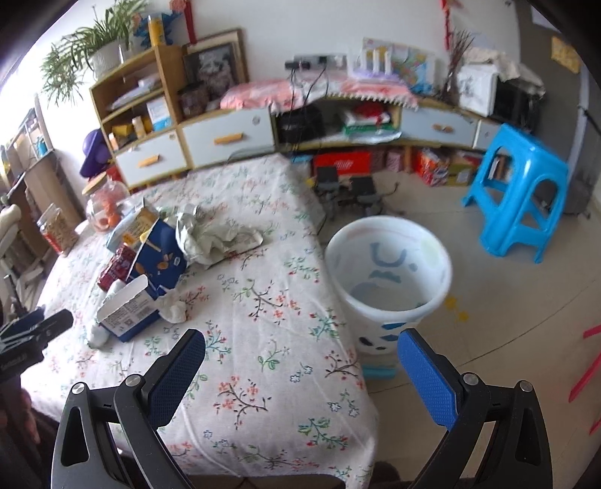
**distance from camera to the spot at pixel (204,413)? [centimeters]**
Somewhere near 18.1 cm.

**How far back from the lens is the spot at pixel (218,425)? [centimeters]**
That's 17.3 cm.

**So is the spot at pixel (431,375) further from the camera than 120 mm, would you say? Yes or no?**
no

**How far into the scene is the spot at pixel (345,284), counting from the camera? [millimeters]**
The spot at pixel (345,284) sits about 436 mm away.

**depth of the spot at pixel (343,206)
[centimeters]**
I'd estimate 89.1 cm.

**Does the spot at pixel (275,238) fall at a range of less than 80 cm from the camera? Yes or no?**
yes

